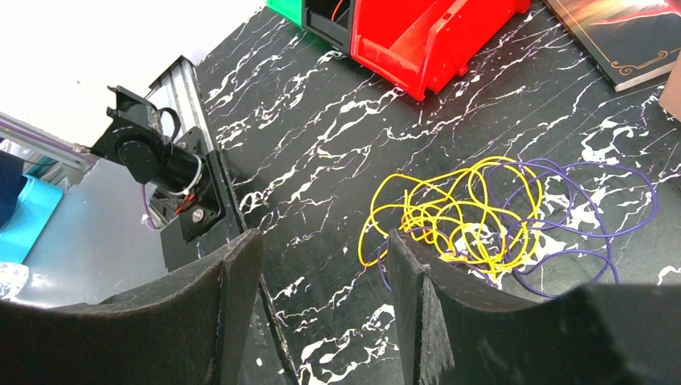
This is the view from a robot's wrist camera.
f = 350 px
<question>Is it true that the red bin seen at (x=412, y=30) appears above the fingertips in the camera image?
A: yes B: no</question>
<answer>A</answer>
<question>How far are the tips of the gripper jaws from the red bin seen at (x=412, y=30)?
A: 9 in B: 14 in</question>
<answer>B</answer>
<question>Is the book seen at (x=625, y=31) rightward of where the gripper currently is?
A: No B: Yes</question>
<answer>B</answer>
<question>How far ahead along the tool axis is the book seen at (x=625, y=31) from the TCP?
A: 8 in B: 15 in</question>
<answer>A</answer>
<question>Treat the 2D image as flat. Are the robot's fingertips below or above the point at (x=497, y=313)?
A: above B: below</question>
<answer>A</answer>
